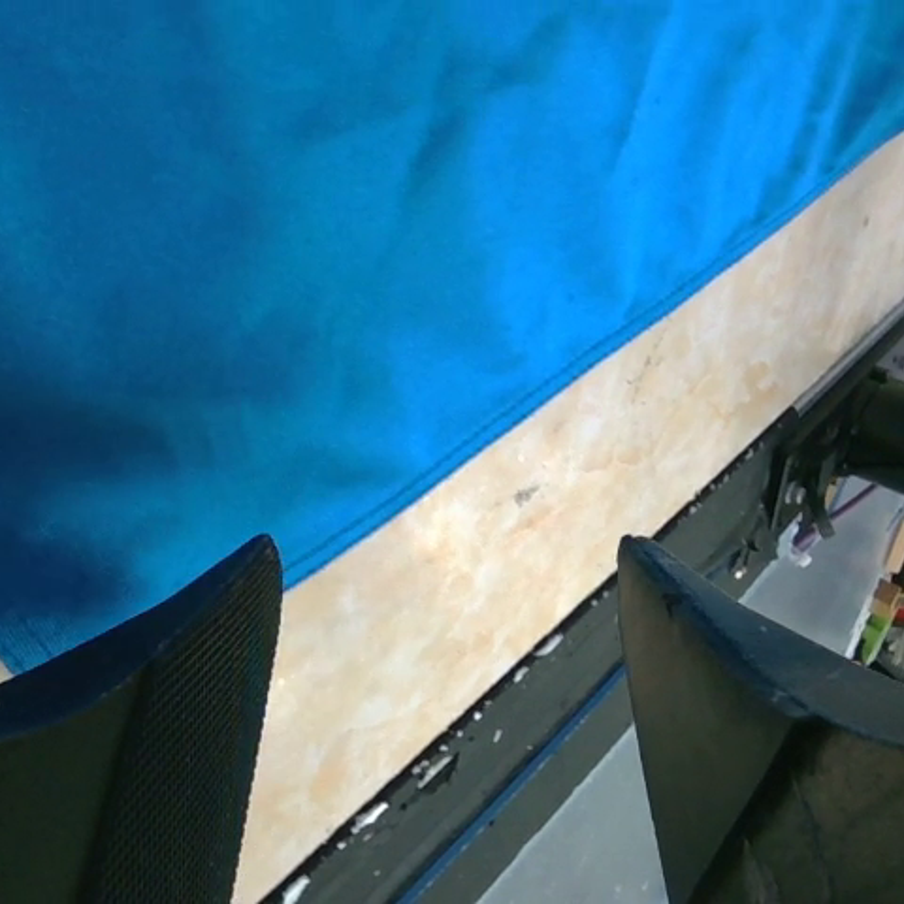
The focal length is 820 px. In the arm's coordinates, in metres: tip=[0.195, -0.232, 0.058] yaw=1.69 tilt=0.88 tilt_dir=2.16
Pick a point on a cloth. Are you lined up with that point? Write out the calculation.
Cloth: pixel (157, 262)
Going straight down, the gripper lands at: (300, 472)
Offset right in the image ≈ -0.025 m
Offset up in the image ≈ 0.052 m
Image right, in the arm's axes = (cos(yaw), sin(yaw)) = (cos(1.69), sin(1.69)) = (-0.119, 0.993)
Image up, in the arm's axes = (-sin(yaw), cos(yaw)) = (-0.993, -0.119)
Move = offset right * image right + offset up * image up = -0.025 * (-0.119, 0.993) + 0.052 * (-0.993, -0.119) = (-0.049, -0.031) m
Target = tip + move = (0.195, -0.232) + (-0.049, -0.031) = (0.146, -0.263) m
Length of the move = sqrt((-0.049)^2 + (-0.031)^2) = 0.058 m
Lined up (within 0.02 m)? 0.058 >= 0.02, so no
